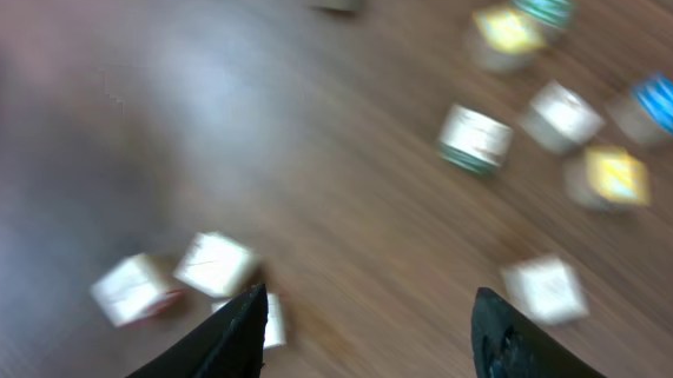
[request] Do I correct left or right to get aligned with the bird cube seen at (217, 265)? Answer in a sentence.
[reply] With respect to the fingers, the bird cube seen at (217, 265) is located on the left.
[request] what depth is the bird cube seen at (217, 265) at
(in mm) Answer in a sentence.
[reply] The range from the camera to the bird cube seen at (217, 265) is 225 millimetres.
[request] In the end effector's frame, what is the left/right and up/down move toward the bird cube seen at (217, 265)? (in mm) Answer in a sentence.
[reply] The sideways and vertical offset from the gripper's axis to the bird cube seen at (217, 265) is 91 millimetres to the left and 77 millimetres down.
